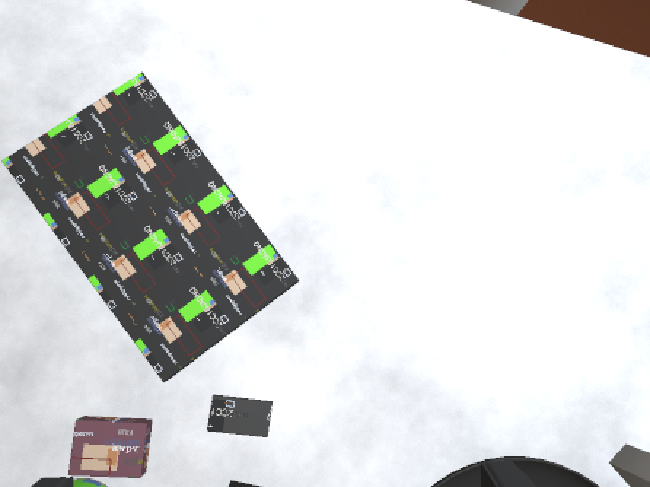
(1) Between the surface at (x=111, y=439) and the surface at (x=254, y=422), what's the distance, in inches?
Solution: roughly 4.5 inches
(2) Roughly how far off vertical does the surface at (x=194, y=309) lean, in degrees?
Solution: roughly 90°
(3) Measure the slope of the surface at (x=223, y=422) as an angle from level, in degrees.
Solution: roughly 0°
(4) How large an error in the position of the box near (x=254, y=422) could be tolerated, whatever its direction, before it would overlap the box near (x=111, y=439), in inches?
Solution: roughly 1.8 inches
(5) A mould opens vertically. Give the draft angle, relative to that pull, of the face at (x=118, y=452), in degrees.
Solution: roughly 90°
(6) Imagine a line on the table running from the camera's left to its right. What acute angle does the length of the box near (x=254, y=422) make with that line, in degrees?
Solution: roughly 8°
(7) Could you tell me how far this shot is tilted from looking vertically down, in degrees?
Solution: roughly 8°
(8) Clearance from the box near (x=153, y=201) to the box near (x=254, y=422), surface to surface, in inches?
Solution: roughly 1.3 inches
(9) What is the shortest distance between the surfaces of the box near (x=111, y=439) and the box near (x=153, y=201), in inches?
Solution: roughly 1.4 inches
